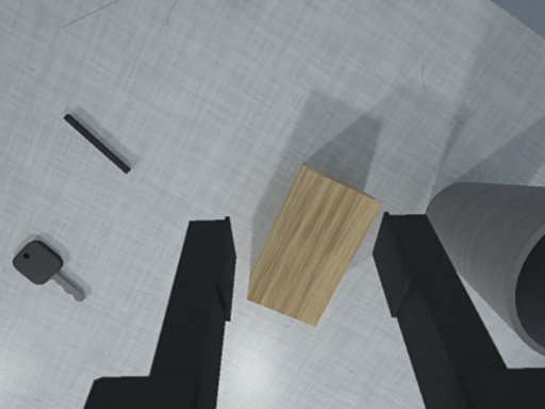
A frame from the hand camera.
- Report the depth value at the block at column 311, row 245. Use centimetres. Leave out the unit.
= 17.0
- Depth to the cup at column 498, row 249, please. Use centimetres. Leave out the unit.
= 12.6
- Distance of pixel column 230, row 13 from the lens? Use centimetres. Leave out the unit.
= 17.2
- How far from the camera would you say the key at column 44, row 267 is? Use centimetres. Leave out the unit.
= 20.1
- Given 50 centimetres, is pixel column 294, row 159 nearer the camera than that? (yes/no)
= yes
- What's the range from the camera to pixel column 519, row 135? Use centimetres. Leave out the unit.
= 19.1
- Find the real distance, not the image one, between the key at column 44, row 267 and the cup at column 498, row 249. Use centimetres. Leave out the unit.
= 24.9
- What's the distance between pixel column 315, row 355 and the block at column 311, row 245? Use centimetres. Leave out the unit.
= 10.2
